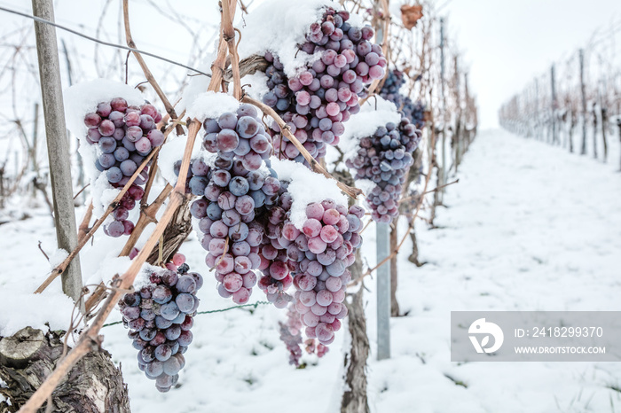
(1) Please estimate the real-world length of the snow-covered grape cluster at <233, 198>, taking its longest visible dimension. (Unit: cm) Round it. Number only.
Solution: 19
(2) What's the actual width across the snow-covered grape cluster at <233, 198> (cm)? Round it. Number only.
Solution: 9
